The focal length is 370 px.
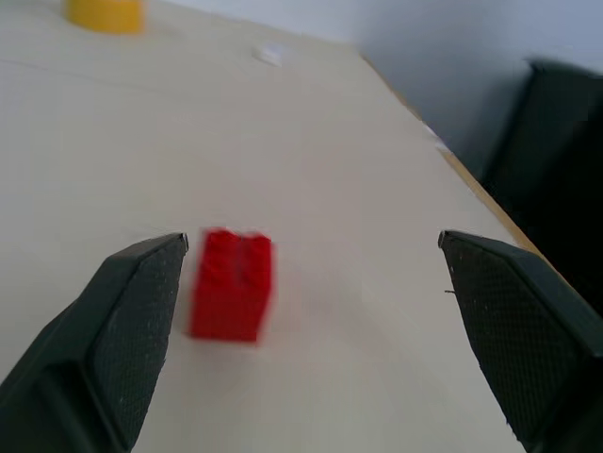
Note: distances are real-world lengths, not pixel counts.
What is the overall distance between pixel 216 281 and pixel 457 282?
0.087 meters

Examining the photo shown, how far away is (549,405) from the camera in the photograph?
6.2 cm

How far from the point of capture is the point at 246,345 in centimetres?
16.3

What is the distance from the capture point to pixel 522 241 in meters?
0.298

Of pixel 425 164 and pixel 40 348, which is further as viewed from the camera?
pixel 425 164

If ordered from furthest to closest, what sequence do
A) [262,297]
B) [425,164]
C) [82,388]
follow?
[425,164], [262,297], [82,388]

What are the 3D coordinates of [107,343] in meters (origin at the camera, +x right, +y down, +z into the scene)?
(-0.031, 0.020, 0.060)

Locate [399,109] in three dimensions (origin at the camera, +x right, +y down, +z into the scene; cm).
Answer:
(15.2, -16.8, 54.5)

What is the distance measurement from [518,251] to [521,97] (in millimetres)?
868

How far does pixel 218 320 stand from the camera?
6.01 inches

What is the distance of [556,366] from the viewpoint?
0.200 feet

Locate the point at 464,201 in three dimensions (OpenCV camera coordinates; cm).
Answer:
(15.0, -2.0, 33.3)

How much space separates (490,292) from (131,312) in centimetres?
7.3

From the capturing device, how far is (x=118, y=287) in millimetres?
67

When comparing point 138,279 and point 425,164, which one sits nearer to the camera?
point 138,279

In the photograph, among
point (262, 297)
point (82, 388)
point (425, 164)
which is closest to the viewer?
point (82, 388)

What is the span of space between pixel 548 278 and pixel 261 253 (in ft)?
0.363

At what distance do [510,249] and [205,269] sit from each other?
10.7 centimetres

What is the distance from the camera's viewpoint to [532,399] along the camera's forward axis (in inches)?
2.60

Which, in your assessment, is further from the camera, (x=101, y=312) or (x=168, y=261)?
(x=168, y=261)

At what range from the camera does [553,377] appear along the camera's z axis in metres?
0.061

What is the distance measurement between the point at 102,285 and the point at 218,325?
9.2 cm

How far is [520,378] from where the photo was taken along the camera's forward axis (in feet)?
0.227
